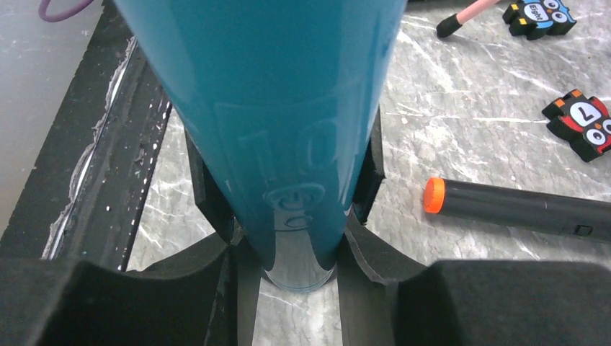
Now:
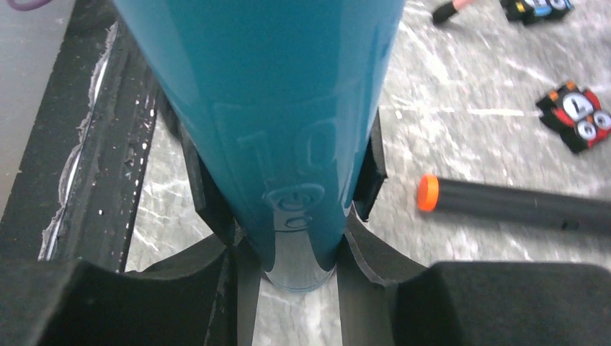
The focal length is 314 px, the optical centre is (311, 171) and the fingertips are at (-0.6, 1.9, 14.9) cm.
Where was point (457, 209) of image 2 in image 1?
[465, 212]
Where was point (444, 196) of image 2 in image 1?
[450, 197]
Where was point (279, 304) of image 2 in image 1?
[280, 305]
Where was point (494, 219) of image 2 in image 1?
[503, 223]
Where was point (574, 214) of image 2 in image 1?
[587, 218]
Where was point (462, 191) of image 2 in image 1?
[468, 193]
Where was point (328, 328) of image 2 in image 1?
[330, 331]
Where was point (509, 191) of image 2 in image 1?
[517, 193]
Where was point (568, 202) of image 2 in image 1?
[581, 206]
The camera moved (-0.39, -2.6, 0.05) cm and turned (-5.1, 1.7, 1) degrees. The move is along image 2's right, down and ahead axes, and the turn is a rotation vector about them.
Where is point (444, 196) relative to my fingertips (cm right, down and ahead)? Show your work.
In image 1: (450, 197)
Lens distortion: small
Without the rotation = (450, 197) rotated by (5.1, -1.7, -1) degrees = (439, 167)
Shift in y = 167 - 196 = -29 px
Pixels from centre = 167 - 171 = -4 px
Depth = (focal length · move down - pixels from centre · move ahead) / shift = (314 · (-2.6) - (-4) · 0.05) / (-29) = (-816.4 - (-0.2)) / (-29) = -816.2 / (-29) = 28.1 cm
Right of the camera = (x - centre x) · depth / focal length = (444 - 311) · 28.1 / 314 = 11.9 cm
Down from the camera = (y - centre y) · depth / focal length = (196 - 171) · 28.1 / 314 = 2.2 cm
Offset = (right, down, depth) - fingertips = (11.9, 2.2, 28.1) - (-0.6, 1.9, 14.9) = (12.5, 0.3, 13.2) cm
Is that point where the fingertips would close? no
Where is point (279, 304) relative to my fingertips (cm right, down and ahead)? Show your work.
In image 1: (280, 305)
Lens distortion: small
Without the rotation = (280, 305) rotated by (5.1, -1.7, -1) degrees = (274, 274)
Shift in y = 274 - 304 = -30 px
Pixels from centre = 274 - 171 = 103 px
Depth = (focal length · move down - pixels from centre · move ahead) / shift = (314 · (-2.6) - 103 · 0.05) / (-30) = (-816.4 - 5.15) / (-30) = -821.55 / (-30) = 27.4 cm
Right of the camera = (x - centre x) · depth / focal length = (279 - 311) · 27.4 / 314 = -2.8 cm
Down from the camera = (y - centre y) · depth / focal length = (304 - 171) · 27.4 / 314 = 11.6 cm
Offset = (right, down, depth) - fingertips = (-2.8, 11.6, 27.4) - (-0.6, 1.9, 14.9) = (-2.2, 9.7, 12.5) cm
Is that point where the fingertips would close? no
